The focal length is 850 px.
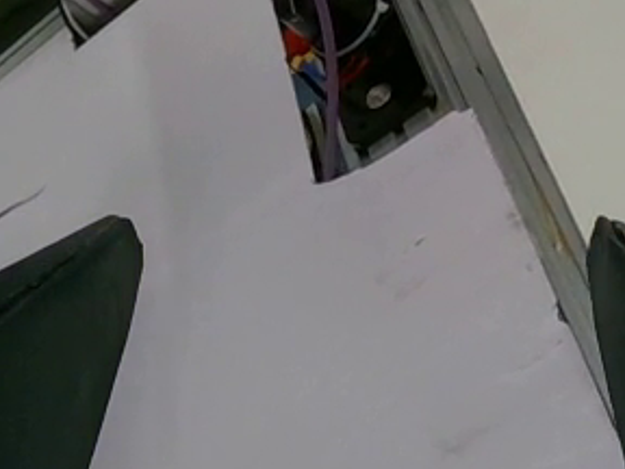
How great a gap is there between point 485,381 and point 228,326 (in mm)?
208

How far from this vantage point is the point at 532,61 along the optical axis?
0.519 meters

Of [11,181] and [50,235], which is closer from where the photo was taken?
[50,235]

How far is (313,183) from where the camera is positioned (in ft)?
1.971

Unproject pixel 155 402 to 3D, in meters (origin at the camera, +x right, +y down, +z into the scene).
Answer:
(-0.107, 0.115, 0.619)

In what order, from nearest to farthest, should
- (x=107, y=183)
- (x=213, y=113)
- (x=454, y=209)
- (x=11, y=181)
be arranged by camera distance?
1. (x=454, y=209)
2. (x=213, y=113)
3. (x=107, y=183)
4. (x=11, y=181)

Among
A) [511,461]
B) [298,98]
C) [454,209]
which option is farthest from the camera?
[298,98]

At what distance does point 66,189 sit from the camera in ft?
2.666

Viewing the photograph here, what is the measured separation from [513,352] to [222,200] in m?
0.285

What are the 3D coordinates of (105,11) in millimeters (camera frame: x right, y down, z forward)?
(-219, -236, 905)

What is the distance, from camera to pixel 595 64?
48.7cm

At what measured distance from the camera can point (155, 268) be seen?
2.229 ft

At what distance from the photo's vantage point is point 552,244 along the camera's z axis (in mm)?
462

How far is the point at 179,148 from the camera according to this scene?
724 millimetres

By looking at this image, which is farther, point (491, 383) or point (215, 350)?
point (215, 350)

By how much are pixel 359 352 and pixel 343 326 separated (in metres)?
0.023

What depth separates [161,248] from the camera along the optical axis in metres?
0.685

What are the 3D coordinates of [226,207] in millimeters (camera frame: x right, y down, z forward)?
(-63, -22, 651)

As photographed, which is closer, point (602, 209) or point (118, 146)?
point (602, 209)

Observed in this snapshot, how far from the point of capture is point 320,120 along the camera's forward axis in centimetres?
62.3

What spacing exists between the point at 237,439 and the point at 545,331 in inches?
8.48

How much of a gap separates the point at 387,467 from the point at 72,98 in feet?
1.831

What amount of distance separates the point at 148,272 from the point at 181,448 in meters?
0.153
